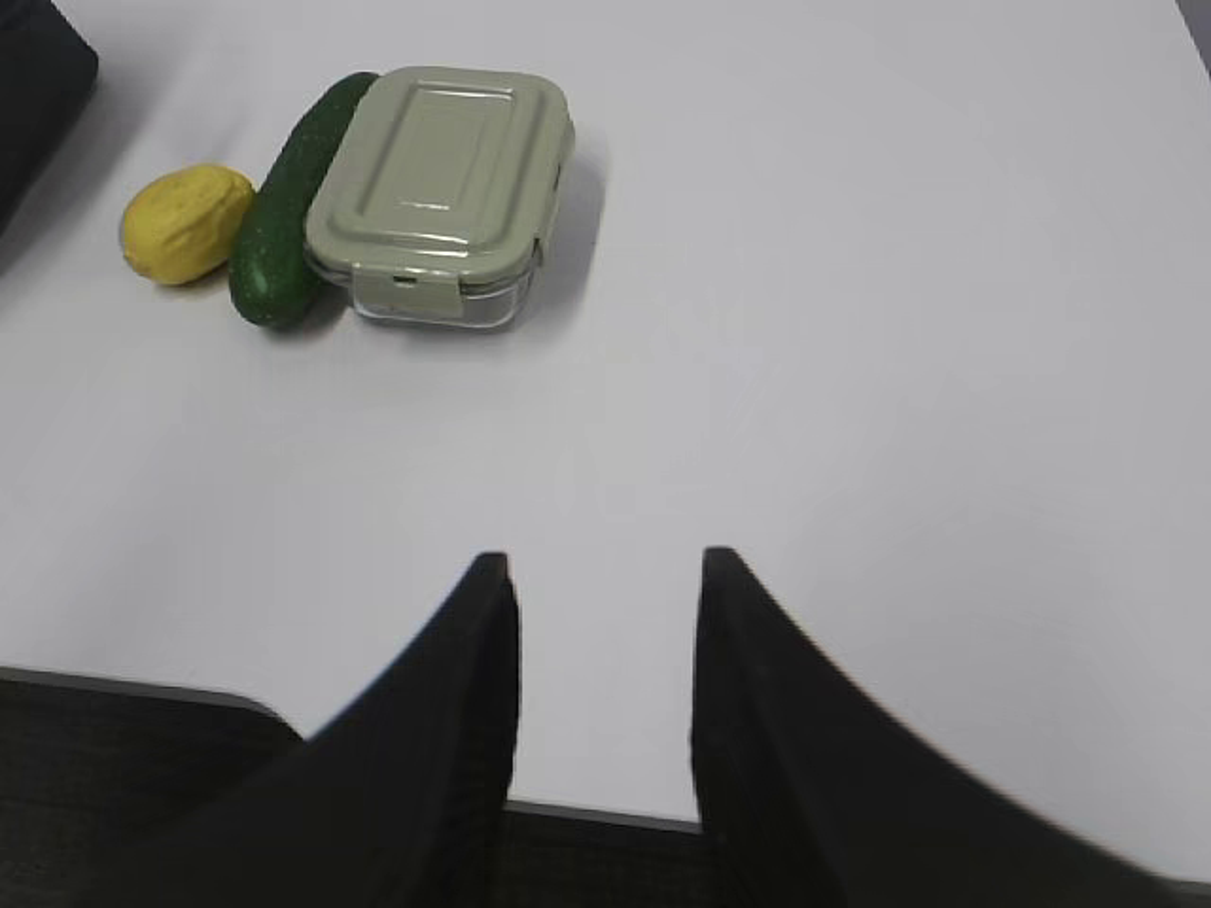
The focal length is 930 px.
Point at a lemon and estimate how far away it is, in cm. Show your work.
Pixel: (182, 222)
Endpoints: (158, 280), (204, 166)
Size in pixels = √((204 - 158)² + (280 - 166)²) = 123 px
Real size ≈ 5.9 cm
Depth = focal length · real size / size in pixels = 930 · 5.9 / 123 = 44.6 cm
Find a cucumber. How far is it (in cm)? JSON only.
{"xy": [271, 279], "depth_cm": 41.7}
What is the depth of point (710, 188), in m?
0.491
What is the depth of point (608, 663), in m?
0.344
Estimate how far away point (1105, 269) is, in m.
0.447
